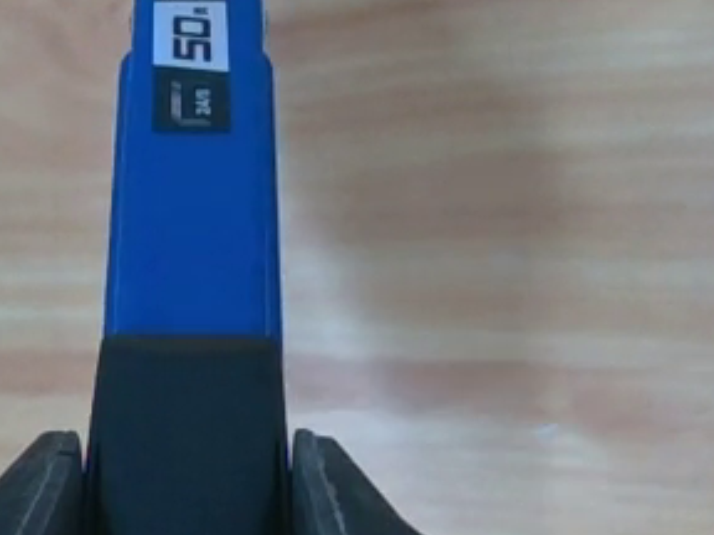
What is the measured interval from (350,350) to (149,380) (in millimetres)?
126

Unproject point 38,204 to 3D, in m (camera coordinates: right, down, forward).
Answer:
(-0.086, -0.017, 0.278)

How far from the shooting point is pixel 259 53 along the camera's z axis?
0.177 metres

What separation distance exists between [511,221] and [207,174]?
0.335 feet

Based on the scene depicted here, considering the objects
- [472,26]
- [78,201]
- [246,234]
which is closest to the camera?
[246,234]

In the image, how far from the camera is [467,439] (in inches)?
10.16

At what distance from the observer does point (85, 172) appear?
0.272 metres

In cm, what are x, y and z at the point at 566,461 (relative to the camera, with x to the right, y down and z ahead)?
(4.7, 4.5, 25.3)

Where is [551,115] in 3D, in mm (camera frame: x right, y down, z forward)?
(40, -32, 239)

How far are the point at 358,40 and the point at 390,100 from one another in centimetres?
1.5

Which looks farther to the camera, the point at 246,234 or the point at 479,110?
the point at 479,110

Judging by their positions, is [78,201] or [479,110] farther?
[78,201]

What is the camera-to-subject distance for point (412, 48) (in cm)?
24.5

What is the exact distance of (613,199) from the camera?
9.43 inches

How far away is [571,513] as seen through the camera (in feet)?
0.836

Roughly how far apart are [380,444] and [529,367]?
0.135 feet

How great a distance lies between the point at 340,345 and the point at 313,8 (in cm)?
8.0

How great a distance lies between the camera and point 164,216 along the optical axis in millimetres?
155

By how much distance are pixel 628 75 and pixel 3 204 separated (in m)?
0.159

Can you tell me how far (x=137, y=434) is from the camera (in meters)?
0.134

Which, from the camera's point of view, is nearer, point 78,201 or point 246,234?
point 246,234

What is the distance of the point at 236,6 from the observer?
7.18 inches

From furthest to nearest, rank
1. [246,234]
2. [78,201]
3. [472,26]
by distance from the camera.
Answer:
[78,201] > [472,26] > [246,234]
